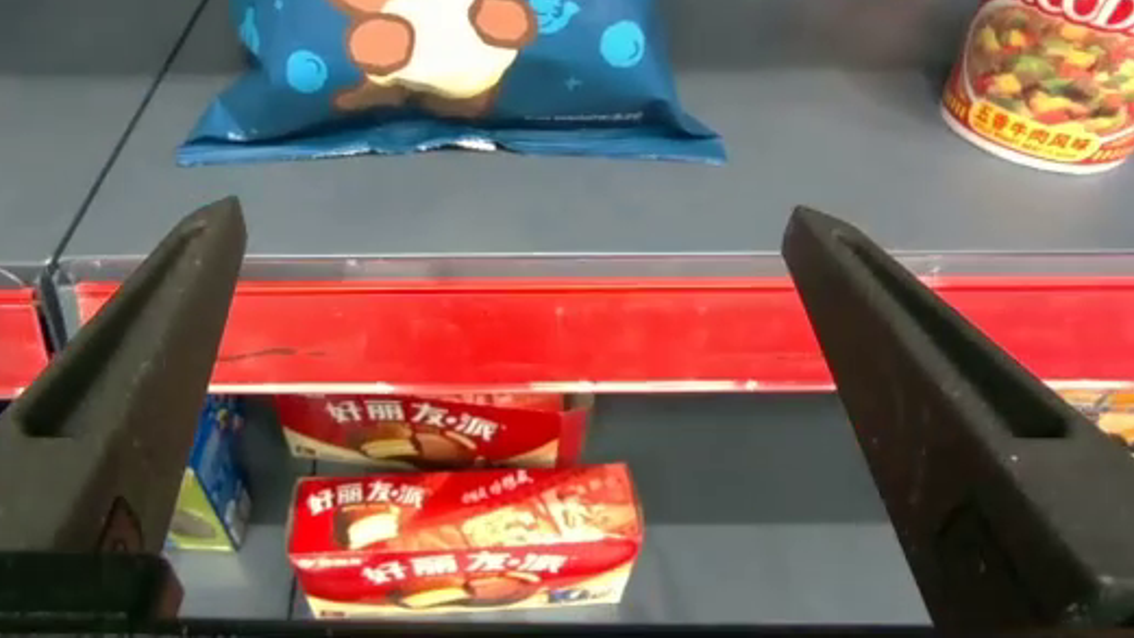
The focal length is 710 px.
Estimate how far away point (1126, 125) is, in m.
0.26
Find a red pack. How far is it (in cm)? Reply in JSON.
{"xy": [484, 538], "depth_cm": 49.9}
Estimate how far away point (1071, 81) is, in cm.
25.1
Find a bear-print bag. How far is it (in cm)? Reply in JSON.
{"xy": [445, 18], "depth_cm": 26.4}
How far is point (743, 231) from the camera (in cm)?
25.2
